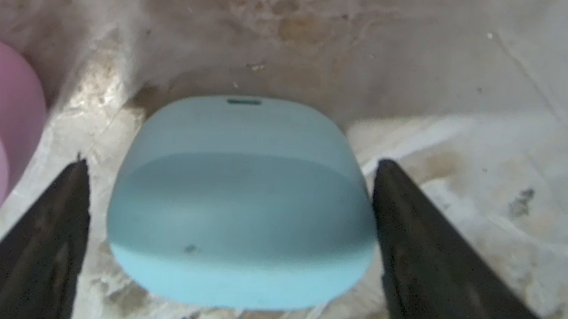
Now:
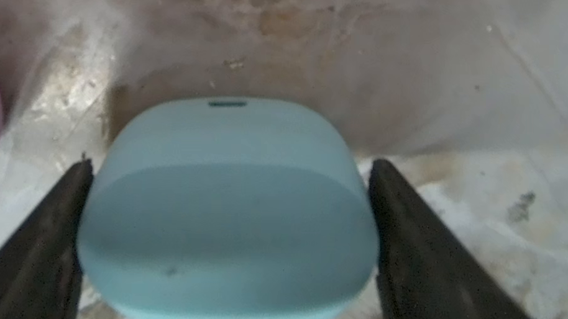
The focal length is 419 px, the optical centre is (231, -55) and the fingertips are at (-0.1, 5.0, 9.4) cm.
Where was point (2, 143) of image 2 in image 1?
[44, 137]
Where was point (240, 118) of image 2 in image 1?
[255, 115]
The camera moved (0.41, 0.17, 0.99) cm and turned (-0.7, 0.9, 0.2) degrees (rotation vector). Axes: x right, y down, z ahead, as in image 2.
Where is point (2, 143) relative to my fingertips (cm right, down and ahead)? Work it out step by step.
In image 1: (44, 137)
Lens distortion: small
Without the rotation = (44, 137) rotated by (0.7, -0.9, -0.2) degrees = (38, 133)
Parallax in x = 38 - 2 = 36 px
Pixels from centre = 38 - 231 = -193 px
Depth = (focal length · move right - pixels from centre · move ahead) / parallax = (419 · 0.41 - (-193) · 0.99) / 36 = (171.79 - (-191.07)) / 36 = 362.86 / 36 = 10.1 cm
Right of the camera ≈ -5.5 cm
Down from the camera ≈ 4.5 cm
From the fingertips = (right, down, depth) - fingertips = (-5.5, 4.5, 10.1) - (-0.1, 5.0, 9.4) = (-5.4, -0.5, 0.7) cm
Would closing now pinch that exact spot? no
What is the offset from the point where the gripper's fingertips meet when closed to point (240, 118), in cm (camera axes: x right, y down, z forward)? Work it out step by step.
In image 1: (255, 115)
Lens distortion: small
Without the rotation = (255, 115) rotated by (0.7, -0.9, -0.2) degrees = (249, 109)
Parallax in x = 249 - 240 = 9 px, too small to triangulate
Estimated depth ≈ 9.0 cm
Right of the camera ≈ 0.2 cm
Down from the camera ≈ 3.5 cm
From the fingertips = (right, down, depth) - fingertips = (0.2, 3.5, 9.0) - (-0.1, 5.0, 9.4) = (0.3, -1.5, -0.4) cm
Would closing now pinch that exact spot? maybe
